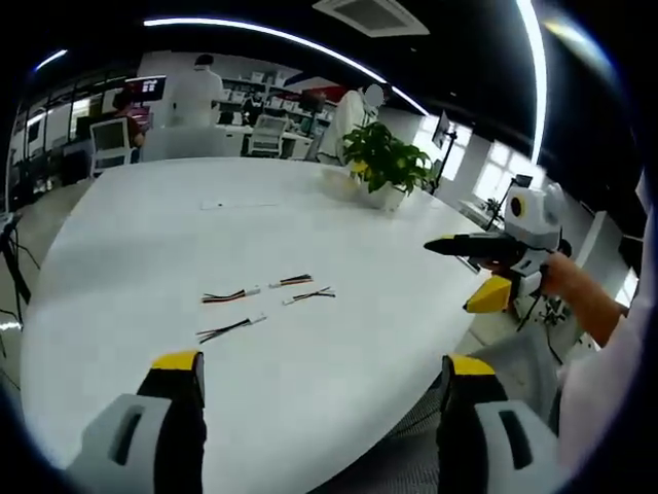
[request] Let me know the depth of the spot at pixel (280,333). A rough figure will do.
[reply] Approximately 0.28 m.
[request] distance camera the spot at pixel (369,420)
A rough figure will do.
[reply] Approximately 0.20 m.
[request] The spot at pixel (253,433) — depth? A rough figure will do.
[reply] Approximately 0.16 m.
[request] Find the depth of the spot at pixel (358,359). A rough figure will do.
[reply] Approximately 0.27 m.
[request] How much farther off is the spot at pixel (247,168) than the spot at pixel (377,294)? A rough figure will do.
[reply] Approximately 0.45 m.
